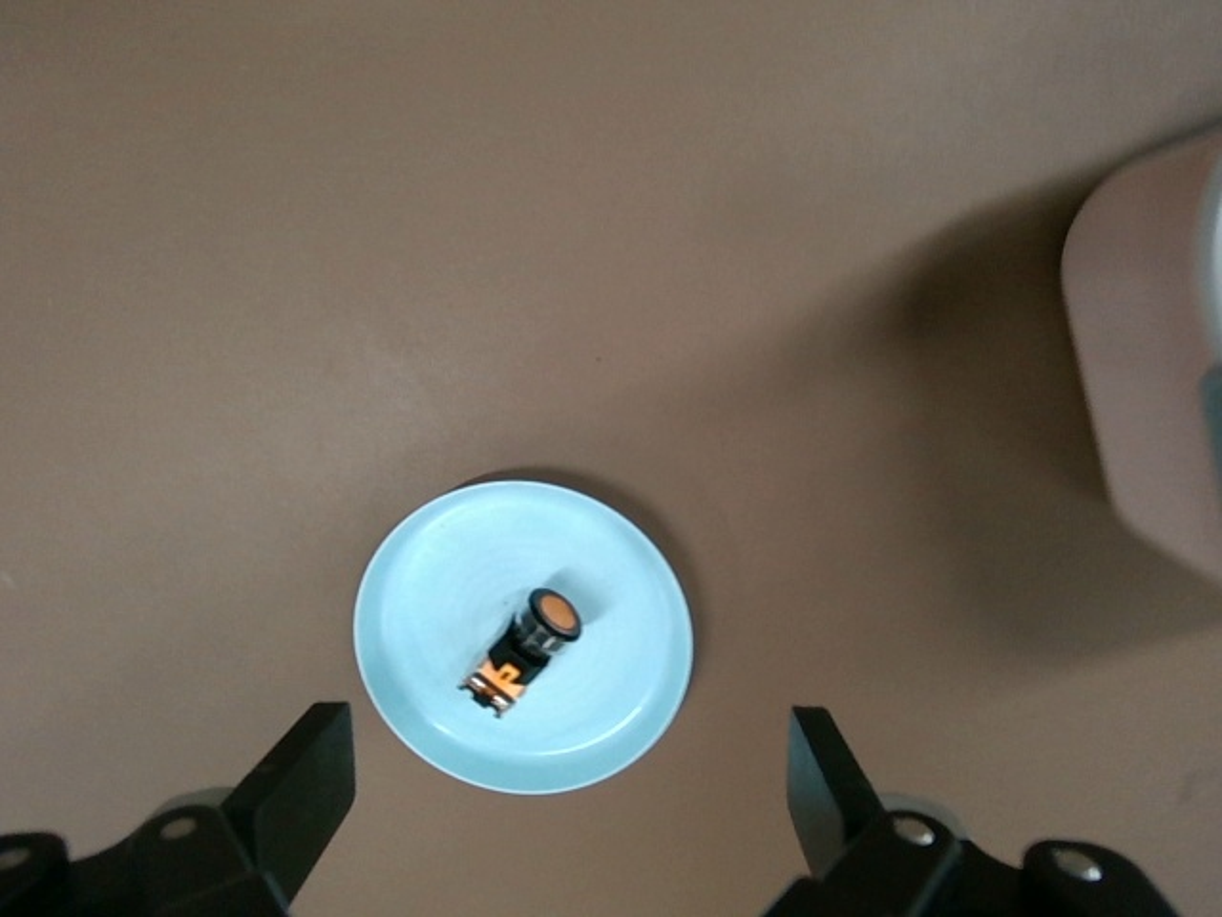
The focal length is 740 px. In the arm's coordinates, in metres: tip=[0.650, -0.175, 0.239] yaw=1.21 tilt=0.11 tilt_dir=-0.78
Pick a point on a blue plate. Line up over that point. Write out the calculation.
Blue plate: at (461, 564)
Going straight down, the gripper lands at: (617, 499)
Offset right in the picture ≈ -0.086 m
Offset up in the picture ≈ -0.036 m
Picture right, in the arm's axes = (cos(yaw), sin(yaw)) = (cos(1.21), sin(1.21)) = (0.353, 0.936)
Picture up, in the arm's axes = (-sin(yaw), cos(yaw)) = (-0.936, 0.353)
Move = offset right * picture right + offset up * picture up = -0.086 * (0.353, 0.936) + (-0.036) * (-0.936, 0.353) = (0.003, -0.093) m
Target = tip + move = (0.650, -0.175) + (0.003, -0.093) = (0.653, -0.268) m
Length of the move = sqrt(0.003^2 + (-0.093)^2) = 0.093 m
Lined up before the move (within 0.02 m)? 0.093 >= 0.02, so no
